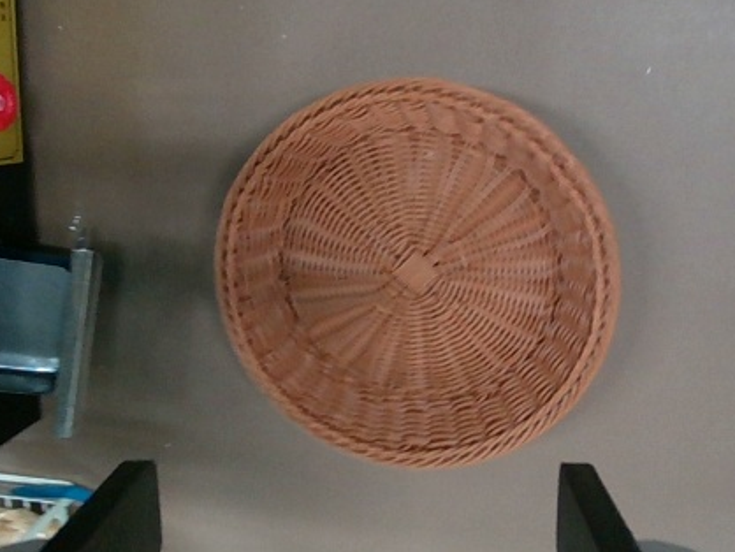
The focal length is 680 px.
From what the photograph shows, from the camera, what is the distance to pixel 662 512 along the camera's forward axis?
560mm

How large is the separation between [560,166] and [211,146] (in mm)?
272

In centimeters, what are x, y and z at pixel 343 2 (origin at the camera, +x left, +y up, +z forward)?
(1.7, 19.9, 49.1)

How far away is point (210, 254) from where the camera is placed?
0.57m

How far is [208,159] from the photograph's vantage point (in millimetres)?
549

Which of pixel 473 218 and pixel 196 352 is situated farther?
pixel 196 352

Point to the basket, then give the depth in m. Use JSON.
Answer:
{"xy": [414, 269], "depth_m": 0.525}

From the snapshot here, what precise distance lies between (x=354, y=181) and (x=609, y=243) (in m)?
0.19

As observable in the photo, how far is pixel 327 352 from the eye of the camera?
0.56 m

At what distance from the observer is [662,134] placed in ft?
1.55

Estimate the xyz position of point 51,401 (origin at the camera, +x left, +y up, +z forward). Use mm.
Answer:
(290, -115, 651)

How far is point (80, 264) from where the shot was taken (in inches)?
19.90

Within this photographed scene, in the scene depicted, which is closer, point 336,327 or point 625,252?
point 625,252

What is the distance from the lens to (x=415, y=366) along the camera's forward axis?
55.0 cm

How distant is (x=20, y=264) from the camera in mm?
518

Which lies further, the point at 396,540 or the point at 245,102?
the point at 396,540

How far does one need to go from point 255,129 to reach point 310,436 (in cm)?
26.9

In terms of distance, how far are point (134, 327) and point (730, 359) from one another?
494 millimetres
